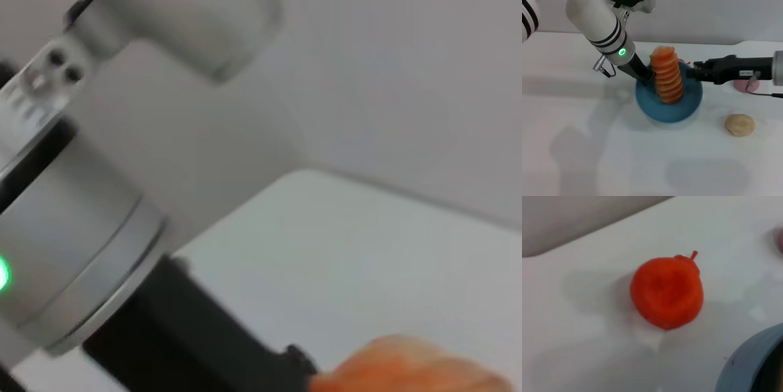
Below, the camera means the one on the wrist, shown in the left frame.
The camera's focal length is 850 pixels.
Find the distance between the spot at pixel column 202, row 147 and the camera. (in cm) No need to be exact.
I'd say 96 centimeters.

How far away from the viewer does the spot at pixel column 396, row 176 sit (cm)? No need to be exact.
The spot at pixel column 396, row 176 sits about 71 centimeters away.

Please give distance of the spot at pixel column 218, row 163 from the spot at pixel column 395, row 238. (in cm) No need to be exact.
Roughly 33 centimeters in a straight line.

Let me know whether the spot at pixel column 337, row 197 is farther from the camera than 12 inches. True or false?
true

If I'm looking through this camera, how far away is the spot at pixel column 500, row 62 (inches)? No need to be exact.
21 inches, roughly.

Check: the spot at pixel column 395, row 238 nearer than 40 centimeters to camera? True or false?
false

